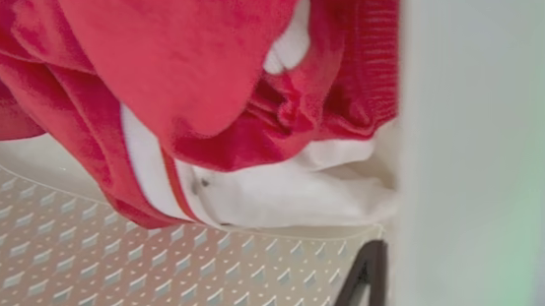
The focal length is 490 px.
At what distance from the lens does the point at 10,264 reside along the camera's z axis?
24.6 cm

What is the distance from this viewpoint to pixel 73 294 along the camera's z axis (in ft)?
0.759

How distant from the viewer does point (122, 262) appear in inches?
9.38

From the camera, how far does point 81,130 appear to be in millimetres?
196

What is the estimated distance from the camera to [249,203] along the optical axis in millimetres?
202

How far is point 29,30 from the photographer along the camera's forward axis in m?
0.178

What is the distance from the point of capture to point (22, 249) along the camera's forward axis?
25.2cm
